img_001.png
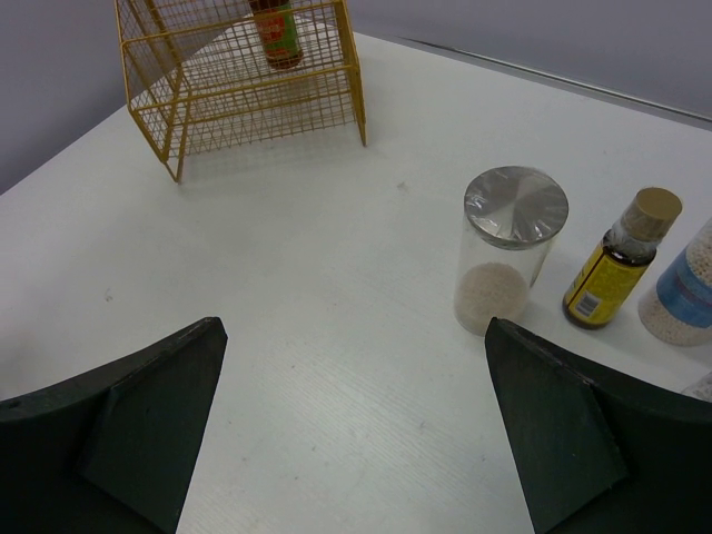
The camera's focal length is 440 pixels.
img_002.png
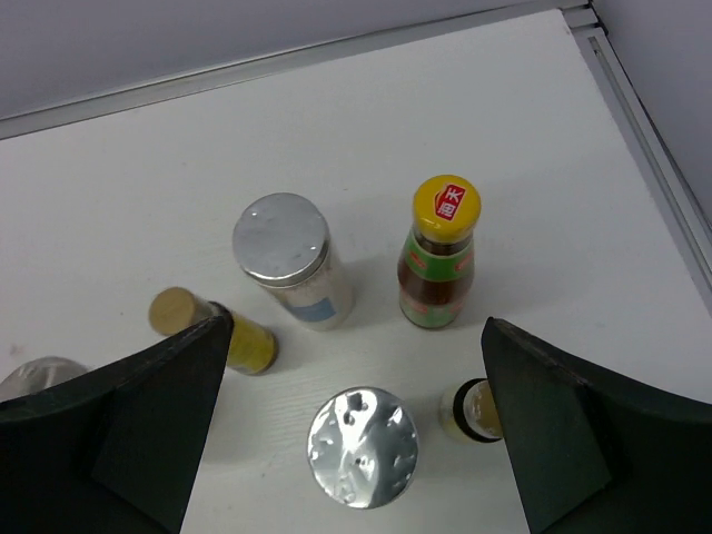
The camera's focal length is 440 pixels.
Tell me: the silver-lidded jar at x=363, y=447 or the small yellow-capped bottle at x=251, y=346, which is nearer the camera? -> The silver-lidded jar
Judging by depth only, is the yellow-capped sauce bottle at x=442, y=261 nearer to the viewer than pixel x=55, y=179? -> Yes
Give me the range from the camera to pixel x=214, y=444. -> 36.5 centimetres
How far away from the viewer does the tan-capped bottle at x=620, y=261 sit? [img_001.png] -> 31.5 centimetres
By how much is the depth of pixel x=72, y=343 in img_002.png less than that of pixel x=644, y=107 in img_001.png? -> 15.4 centimetres
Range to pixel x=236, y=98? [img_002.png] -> 48.6 centimetres
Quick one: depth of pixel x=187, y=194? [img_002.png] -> 45.1 centimetres
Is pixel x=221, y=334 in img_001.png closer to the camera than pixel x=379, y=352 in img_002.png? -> Yes
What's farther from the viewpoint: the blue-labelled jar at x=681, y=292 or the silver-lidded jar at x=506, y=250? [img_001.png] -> The blue-labelled jar
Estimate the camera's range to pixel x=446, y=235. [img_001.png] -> 47.1 centimetres
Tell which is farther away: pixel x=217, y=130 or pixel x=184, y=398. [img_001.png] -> Pixel x=217, y=130
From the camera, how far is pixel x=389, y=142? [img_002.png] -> 44.4 centimetres
